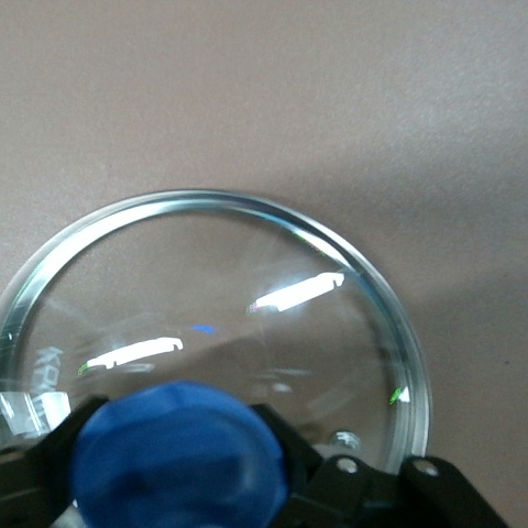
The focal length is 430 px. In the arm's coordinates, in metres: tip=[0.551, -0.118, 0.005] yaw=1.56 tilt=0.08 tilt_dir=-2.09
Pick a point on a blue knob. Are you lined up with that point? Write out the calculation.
Blue knob: at (178, 458)
Going straight down, the gripper lands at: (181, 429)
Offset right in the picture ~ 0.005 m
Offset up in the picture ~ 0.011 m, after correcting for the viewing angle (in raw pixels, the point is below the landing spot)
Picture right, in the arm's axes = (cos(yaw), sin(yaw)) = (cos(1.56), sin(1.56)) = (0.011, 1.000)
Picture up, in the arm's axes = (-sin(yaw), cos(yaw)) = (-1.000, 0.011)
Move = offset right * picture right + offset up * picture up = 0.005 * (0.011, 1.000) + 0.011 * (-1.000, 0.011) = (-0.011, 0.005) m
Goal = tip + move = (0.551, -0.118) + (-0.011, 0.005) = (0.540, -0.113) m
Length of the move = sqrt((-0.011)**2 + 0.005**2) = 0.012 m
Lined up (within 0.02 m)? 0.012 < 0.02, so yes
